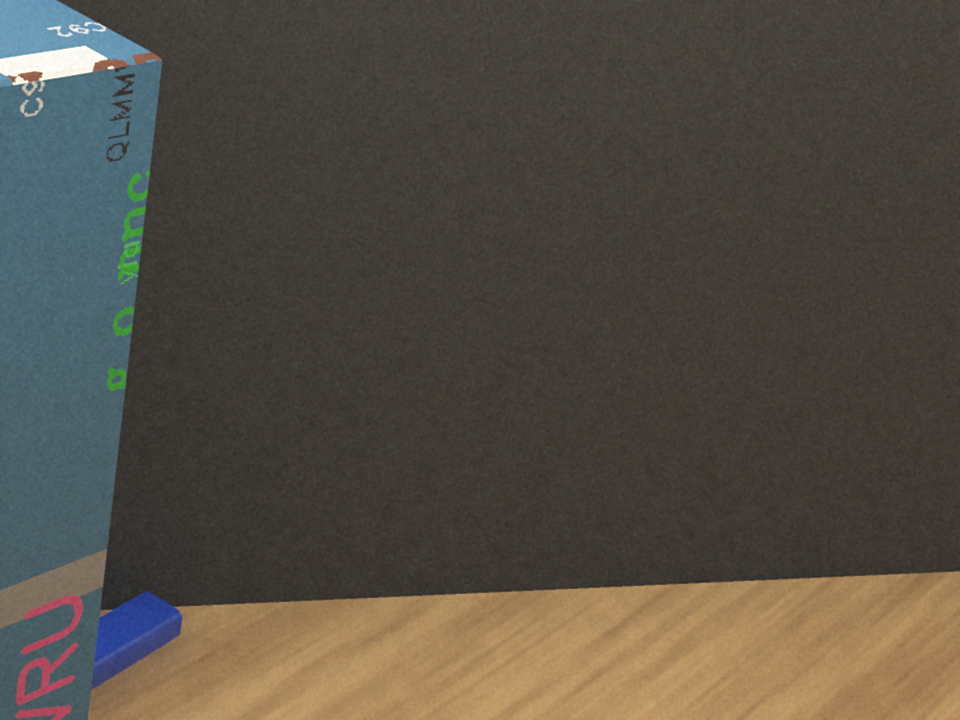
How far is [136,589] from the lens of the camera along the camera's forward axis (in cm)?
47.9

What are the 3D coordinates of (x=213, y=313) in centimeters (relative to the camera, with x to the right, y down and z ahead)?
(-6.2, -1.1, 44.6)

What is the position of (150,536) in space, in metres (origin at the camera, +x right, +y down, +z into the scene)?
(-0.081, 0.044, 0.472)

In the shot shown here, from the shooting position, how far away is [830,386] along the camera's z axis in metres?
0.518

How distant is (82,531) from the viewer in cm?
36.7

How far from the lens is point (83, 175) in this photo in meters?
0.326

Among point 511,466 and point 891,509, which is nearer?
point 511,466

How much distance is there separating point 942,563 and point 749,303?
124 millimetres

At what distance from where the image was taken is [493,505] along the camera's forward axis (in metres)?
0.502

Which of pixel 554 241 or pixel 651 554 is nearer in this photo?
pixel 554 241

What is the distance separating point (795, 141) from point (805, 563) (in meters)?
0.136

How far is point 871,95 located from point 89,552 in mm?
226

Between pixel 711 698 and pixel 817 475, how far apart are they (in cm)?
7.6

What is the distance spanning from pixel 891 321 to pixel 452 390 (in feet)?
0.406

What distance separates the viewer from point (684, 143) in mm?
464

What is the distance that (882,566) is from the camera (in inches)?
22.04

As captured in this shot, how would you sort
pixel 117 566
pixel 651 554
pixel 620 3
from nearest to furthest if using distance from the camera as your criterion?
pixel 620 3 < pixel 117 566 < pixel 651 554

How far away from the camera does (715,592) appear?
21.14 inches

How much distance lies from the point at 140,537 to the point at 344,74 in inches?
5.04

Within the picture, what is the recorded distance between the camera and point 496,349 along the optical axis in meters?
0.477

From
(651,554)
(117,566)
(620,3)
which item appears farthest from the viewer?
(651,554)

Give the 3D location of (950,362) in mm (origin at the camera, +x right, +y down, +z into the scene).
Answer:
(130, 1, 528)

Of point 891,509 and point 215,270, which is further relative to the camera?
point 891,509
